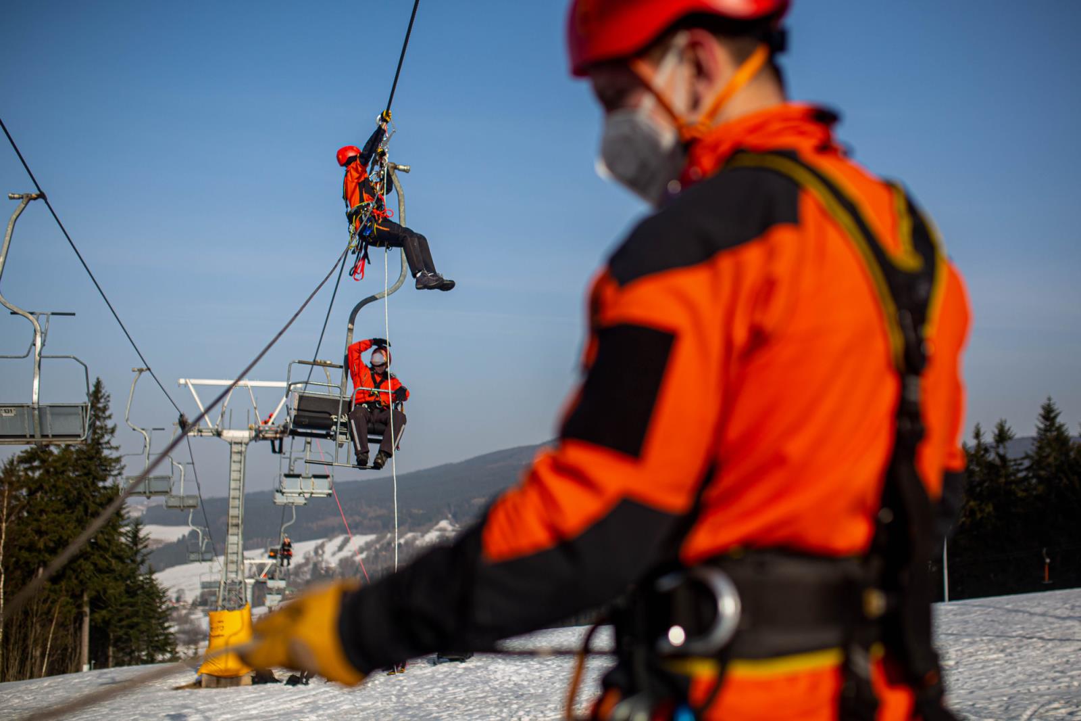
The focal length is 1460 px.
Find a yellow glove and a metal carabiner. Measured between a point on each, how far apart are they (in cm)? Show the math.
Yellow glove: at (306, 636), depth ≈ 130.1 cm
Metal carabiner: at (719, 623), depth ≈ 121.6 cm
Difference in the image plane ≈ 35.9 cm
Depth difference = 130.1 - 121.6 = 8.5 cm
Total distance = √(difference in the image plane² + depth difference²) = √(35.9² + 8.5²) = 36.9 cm
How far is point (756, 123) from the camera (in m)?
1.348
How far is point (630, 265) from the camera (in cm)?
122.8
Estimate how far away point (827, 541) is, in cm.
124.3
